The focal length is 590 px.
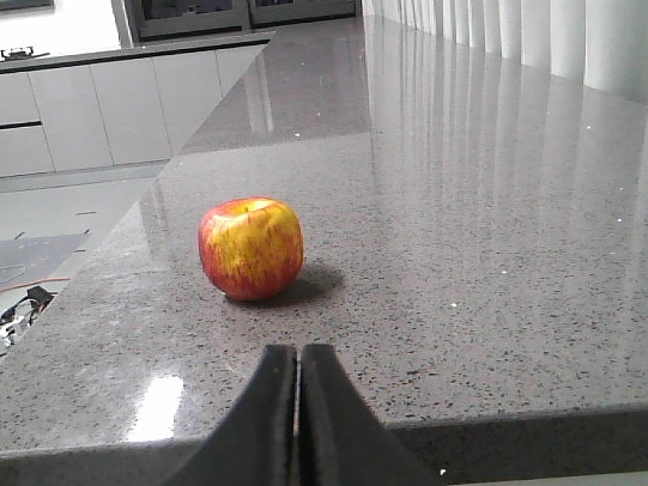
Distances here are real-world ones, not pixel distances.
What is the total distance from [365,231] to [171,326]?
7.64 inches

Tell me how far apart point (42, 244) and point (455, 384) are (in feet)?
10.196

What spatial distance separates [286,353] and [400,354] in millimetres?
228

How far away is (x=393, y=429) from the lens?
0.283 metres

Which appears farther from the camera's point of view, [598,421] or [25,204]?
[25,204]

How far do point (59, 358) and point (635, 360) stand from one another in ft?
1.079

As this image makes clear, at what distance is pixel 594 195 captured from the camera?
0.535 m

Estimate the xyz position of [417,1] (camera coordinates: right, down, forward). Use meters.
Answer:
(0.390, -1.013, 2.503)

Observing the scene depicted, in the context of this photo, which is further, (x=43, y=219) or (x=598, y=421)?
(x=43, y=219)

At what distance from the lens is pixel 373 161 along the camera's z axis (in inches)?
28.33

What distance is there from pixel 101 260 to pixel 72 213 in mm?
3200

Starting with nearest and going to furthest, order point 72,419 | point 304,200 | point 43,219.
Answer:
point 72,419 < point 304,200 < point 43,219

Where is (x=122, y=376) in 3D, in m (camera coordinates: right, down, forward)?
(-0.117, 0.078, 0.340)

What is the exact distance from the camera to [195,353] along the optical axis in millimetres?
354

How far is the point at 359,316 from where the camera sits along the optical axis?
377 mm

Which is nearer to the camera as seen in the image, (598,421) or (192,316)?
(598,421)

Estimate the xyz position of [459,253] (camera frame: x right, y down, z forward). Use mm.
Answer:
(102, 8, 451)

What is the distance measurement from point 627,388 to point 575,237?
7.27 inches

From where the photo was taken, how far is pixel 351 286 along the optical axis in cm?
41.7

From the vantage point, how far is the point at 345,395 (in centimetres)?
9.9

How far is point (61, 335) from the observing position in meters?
0.392

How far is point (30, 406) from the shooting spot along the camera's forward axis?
12.68 inches

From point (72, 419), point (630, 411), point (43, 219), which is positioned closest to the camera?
point (630, 411)
